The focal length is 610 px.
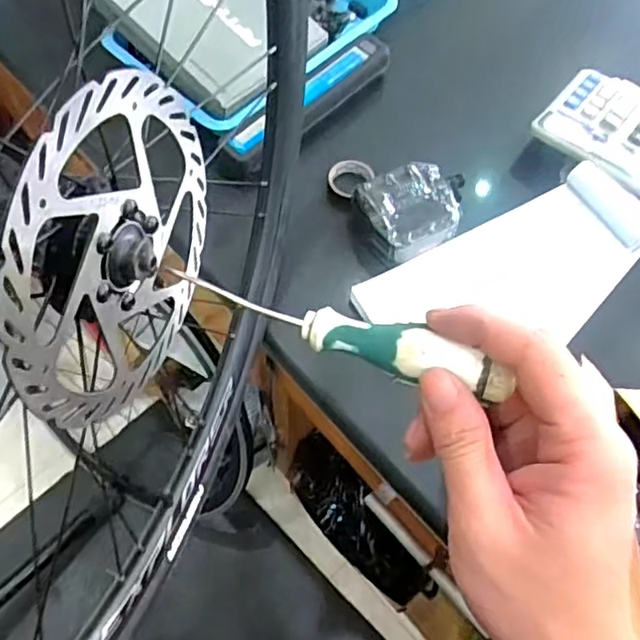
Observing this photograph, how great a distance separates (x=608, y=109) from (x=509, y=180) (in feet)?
0.470

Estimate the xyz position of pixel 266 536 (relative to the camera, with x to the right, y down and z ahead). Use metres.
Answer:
(-0.117, 0.469, 1.331)

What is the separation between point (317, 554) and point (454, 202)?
3.070 ft

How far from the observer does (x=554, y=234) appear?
677mm

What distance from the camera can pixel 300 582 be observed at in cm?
131.3

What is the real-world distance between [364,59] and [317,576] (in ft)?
3.429

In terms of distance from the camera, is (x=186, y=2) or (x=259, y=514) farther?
(x=259, y=514)

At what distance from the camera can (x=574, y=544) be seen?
0.656 feet

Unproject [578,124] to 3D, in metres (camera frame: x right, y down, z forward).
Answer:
(0.297, -0.224, 0.703)

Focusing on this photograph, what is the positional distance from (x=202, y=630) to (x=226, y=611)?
0.058m

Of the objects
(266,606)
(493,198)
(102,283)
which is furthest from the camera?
(266,606)

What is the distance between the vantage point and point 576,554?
0.656ft

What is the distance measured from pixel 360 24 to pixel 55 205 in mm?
666

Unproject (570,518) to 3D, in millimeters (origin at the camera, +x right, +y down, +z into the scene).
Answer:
(82, 65, 200)

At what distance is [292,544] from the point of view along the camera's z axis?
1.349 metres

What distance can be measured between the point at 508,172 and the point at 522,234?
0.332ft

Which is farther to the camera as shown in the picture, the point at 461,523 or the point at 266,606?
the point at 266,606

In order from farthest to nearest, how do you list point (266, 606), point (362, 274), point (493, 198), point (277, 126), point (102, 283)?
point (266, 606) > point (493, 198) > point (362, 274) > point (277, 126) > point (102, 283)

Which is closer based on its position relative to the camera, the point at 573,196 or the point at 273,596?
the point at 573,196

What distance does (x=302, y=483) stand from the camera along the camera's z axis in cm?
118.1

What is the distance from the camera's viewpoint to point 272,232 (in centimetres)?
58.4

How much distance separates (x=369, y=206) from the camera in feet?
2.074

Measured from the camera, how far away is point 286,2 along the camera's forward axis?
1.602 ft
